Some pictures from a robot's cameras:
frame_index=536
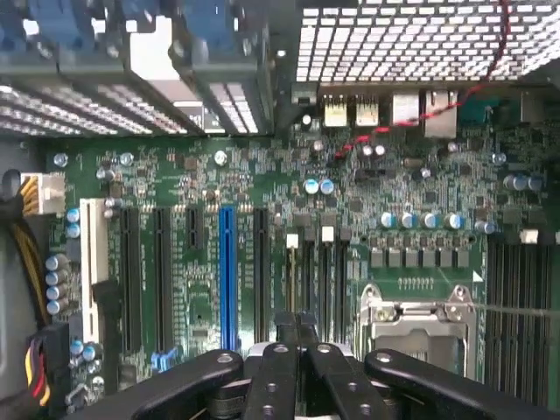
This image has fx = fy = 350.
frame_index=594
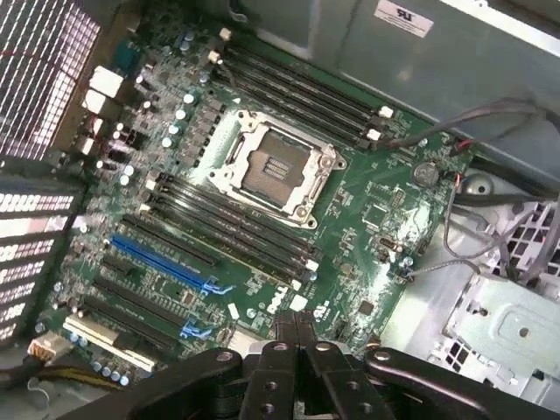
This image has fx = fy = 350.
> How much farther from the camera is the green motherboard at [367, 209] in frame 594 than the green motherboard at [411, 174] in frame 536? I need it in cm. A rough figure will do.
8
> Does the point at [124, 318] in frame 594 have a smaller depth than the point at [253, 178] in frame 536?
no
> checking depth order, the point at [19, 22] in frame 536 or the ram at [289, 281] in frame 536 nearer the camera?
point at [19, 22] in frame 536
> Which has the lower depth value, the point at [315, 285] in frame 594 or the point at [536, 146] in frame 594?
point at [536, 146] in frame 594
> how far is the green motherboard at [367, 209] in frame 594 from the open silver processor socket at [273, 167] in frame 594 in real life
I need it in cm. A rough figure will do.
9
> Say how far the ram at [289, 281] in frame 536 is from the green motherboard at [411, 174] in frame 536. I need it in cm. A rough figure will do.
10
